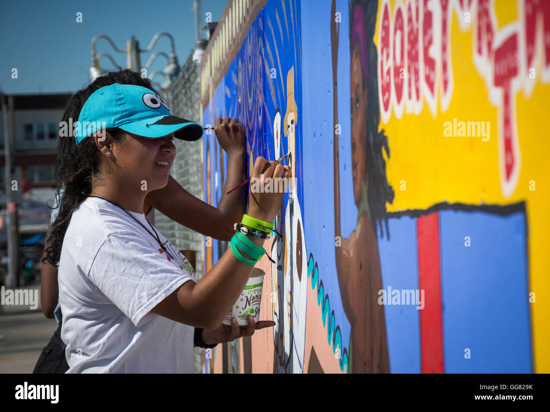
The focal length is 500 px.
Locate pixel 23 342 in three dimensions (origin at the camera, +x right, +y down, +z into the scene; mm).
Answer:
(-5179, 2812, 10317)

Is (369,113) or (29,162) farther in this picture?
(29,162)

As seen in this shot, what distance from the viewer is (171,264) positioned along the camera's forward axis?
156 cm

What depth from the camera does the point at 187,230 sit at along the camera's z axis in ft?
21.3

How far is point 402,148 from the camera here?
45.4 inches

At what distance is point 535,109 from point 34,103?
150 feet

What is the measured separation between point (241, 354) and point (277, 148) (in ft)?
5.78

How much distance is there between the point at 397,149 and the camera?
118cm

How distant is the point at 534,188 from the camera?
790 millimetres

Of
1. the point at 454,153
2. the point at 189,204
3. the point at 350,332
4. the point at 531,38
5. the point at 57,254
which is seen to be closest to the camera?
the point at 531,38

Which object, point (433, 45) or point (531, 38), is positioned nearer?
point (531, 38)

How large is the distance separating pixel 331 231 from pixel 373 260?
375 millimetres

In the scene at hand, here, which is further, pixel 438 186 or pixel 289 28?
pixel 289 28

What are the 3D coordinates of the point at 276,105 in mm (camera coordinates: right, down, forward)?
(8, -474, 2359)

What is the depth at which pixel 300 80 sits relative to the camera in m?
2.02

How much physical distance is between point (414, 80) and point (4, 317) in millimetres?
15026

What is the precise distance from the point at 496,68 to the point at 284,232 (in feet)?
4.76

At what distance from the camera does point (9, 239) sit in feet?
66.6

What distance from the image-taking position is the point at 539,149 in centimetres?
79

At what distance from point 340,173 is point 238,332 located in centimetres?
78

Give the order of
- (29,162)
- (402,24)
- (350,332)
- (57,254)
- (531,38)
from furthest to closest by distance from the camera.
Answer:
(29,162)
(57,254)
(350,332)
(402,24)
(531,38)

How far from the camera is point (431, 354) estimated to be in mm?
1070

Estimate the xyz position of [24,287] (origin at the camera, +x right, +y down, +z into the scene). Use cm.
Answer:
(-1027, 336, 2057)
